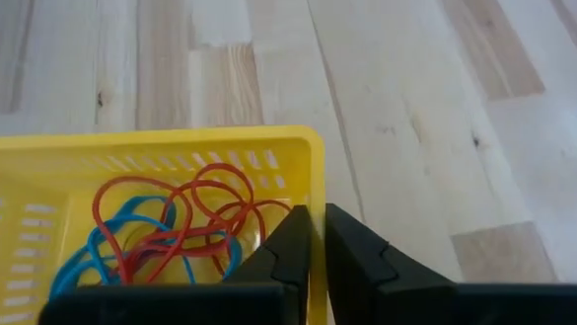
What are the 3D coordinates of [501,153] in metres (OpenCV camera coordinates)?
(0.124, -0.005, 0.184)

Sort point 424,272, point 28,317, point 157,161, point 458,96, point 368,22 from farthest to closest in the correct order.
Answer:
1. point 368,22
2. point 458,96
3. point 28,317
4. point 157,161
5. point 424,272

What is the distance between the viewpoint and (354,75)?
20.6cm

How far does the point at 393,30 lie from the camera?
0.719 ft

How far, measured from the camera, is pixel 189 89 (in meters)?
0.205

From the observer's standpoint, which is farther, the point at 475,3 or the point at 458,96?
the point at 475,3

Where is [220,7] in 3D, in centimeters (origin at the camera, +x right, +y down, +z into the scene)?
(-4.9, -11.2, 23.0)

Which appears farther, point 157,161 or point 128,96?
point 128,96

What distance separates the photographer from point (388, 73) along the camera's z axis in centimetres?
20.6

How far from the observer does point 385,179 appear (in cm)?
18.0

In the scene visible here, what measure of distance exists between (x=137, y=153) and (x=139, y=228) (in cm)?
6.1

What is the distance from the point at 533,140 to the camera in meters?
0.187

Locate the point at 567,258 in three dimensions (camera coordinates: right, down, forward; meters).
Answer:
(0.143, 0.049, 0.162)

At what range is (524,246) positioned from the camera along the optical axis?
0.541ft

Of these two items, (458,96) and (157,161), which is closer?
(157,161)

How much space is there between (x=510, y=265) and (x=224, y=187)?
150 millimetres

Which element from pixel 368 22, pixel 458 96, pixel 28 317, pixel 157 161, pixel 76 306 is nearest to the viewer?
pixel 76 306

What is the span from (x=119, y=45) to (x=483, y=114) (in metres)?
0.243

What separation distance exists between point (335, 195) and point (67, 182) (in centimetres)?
13.6

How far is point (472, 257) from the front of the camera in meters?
0.164

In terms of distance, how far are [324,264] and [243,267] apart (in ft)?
0.117

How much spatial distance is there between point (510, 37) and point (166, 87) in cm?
23.3

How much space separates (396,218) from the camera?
0.563 ft
